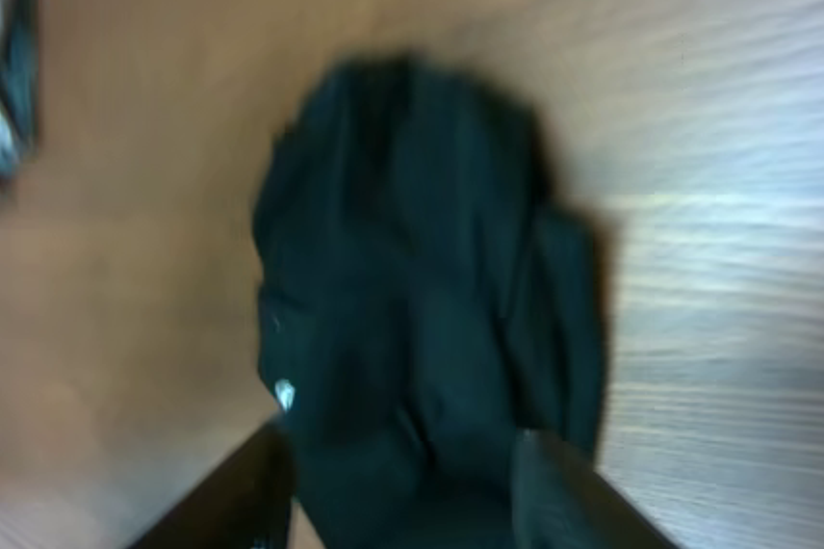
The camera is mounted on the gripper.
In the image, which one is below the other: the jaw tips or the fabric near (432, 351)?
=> the jaw tips
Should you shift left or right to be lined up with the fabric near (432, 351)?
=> right
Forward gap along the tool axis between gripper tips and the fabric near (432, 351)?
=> 18.0 centimeters
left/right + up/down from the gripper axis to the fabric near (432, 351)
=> right 1.3 centimeters, down 10.8 centimeters
